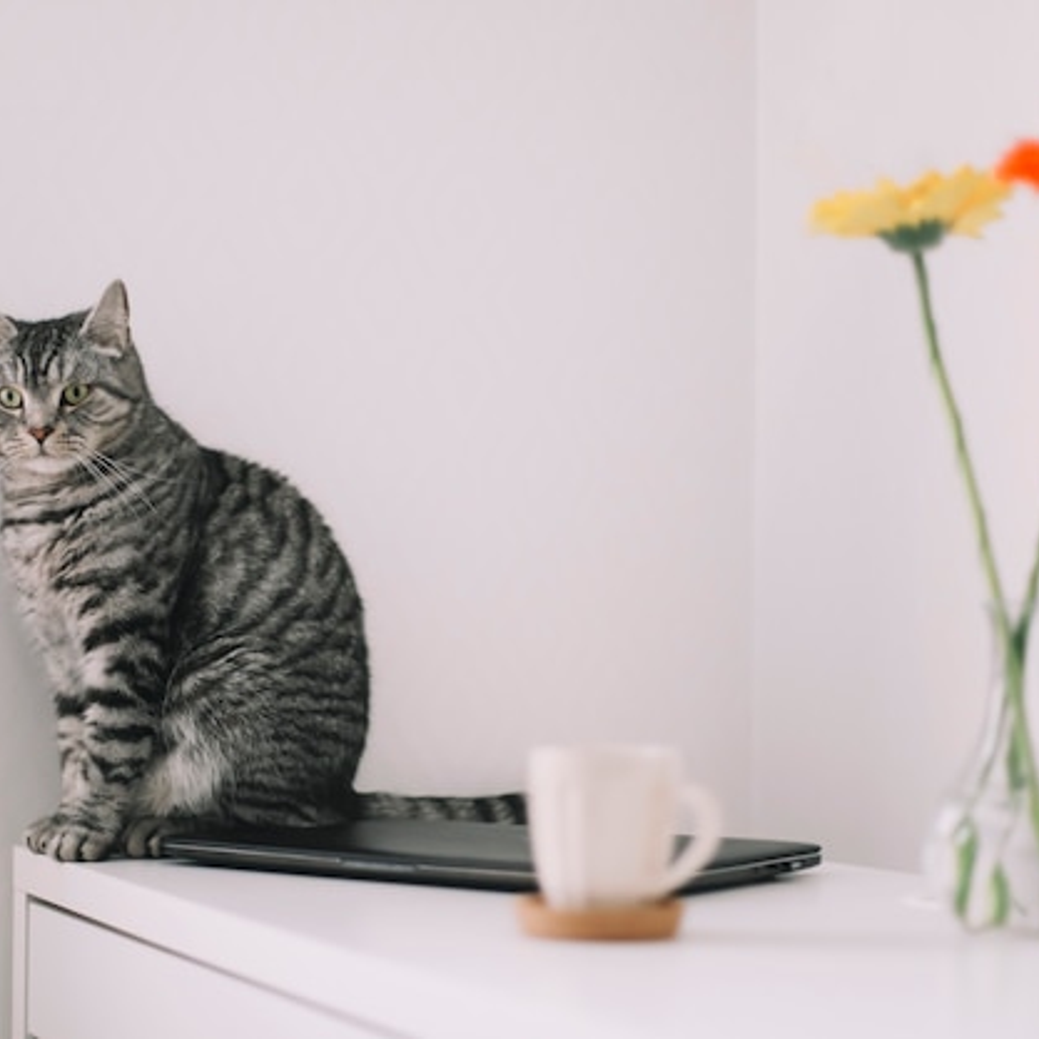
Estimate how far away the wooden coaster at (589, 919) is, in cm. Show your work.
Edge pixels: (518, 917), (680, 921)
Real span ≈ 9.6 cm
Apparent span = √((680 - 518)² + (921 - 917)²) = 162 px
Focal length ≈ 1720 px
Distance = focal length · real span / apparent span = 1720 · 9.6 / 162 = 101.9 cm
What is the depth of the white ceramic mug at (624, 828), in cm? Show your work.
Edge pixels: (529, 826), (722, 826)
Real span ≈ 11.0 cm
Apparent span = 722 - 529 = 193 px
Distance = focal length · real span / apparent span = 1720 · 11.0 / 193 = 98.0 cm
